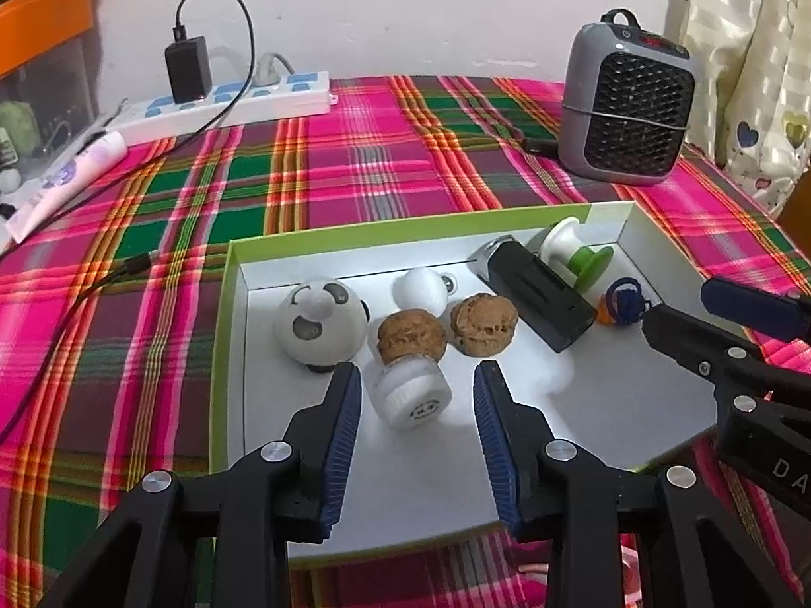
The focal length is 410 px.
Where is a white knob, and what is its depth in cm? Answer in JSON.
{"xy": [421, 285], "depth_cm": 18.9}
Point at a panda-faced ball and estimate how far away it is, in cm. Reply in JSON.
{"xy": [321, 323], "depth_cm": 17.3}
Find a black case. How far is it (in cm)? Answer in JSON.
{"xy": [538, 290], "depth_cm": 19.3}
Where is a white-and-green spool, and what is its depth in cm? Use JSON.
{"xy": [574, 249], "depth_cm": 20.9}
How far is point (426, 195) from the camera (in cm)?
28.0
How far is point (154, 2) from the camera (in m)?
0.371
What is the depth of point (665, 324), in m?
0.136
